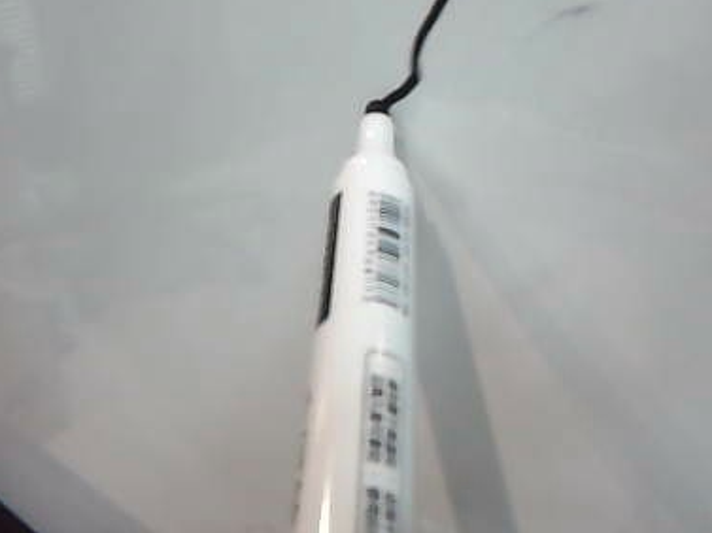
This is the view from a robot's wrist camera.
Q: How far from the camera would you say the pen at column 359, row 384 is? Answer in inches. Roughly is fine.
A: The camera is 5 in from the pen at column 359, row 384.
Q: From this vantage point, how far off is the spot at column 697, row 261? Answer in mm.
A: Looks like 141 mm.
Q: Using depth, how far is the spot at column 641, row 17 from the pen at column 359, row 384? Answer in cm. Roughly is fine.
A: The distance is about 7 cm.
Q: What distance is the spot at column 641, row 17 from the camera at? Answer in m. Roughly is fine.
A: I'd estimate 0.13 m.
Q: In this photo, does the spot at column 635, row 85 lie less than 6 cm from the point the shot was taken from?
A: No
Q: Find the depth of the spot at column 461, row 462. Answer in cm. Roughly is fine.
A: Approximately 20 cm.
